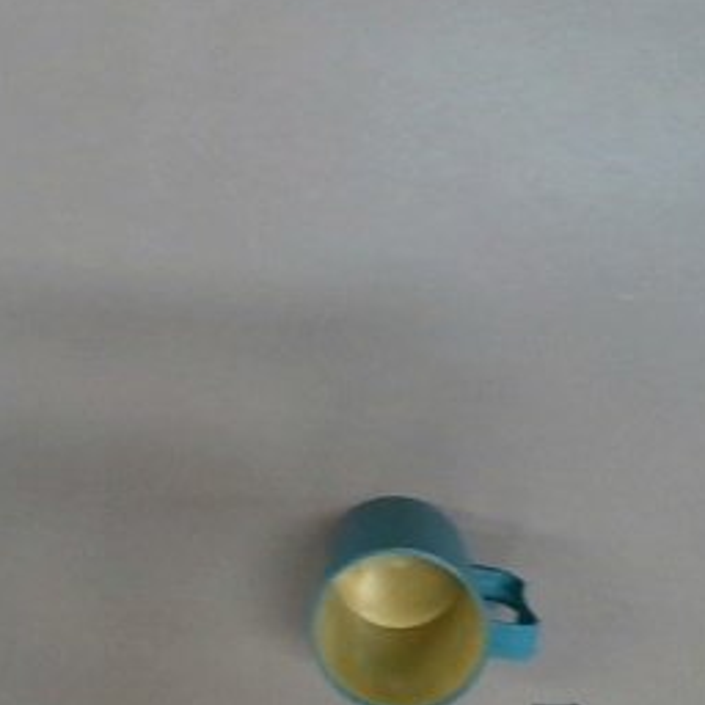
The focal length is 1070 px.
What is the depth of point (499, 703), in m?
0.58
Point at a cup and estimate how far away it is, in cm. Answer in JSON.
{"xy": [411, 618], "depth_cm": 57.0}
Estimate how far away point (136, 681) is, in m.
0.60
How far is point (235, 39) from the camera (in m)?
0.55
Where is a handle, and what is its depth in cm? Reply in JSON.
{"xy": [521, 640], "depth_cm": 49.1}
